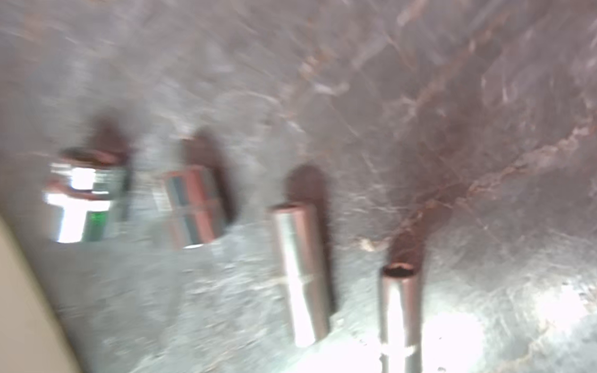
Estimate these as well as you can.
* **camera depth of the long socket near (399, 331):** 118 mm
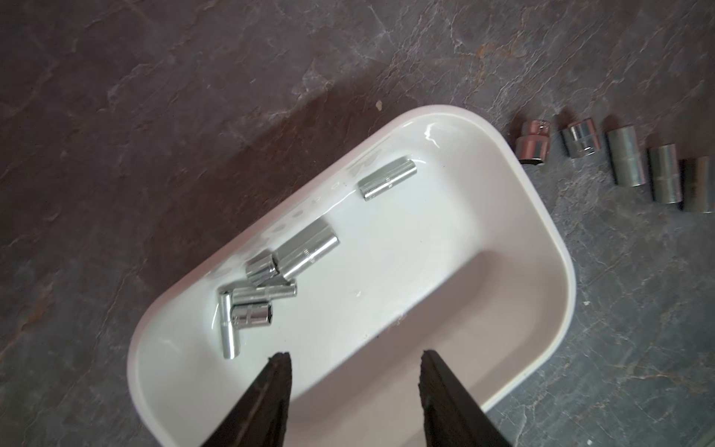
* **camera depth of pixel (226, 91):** 190 mm
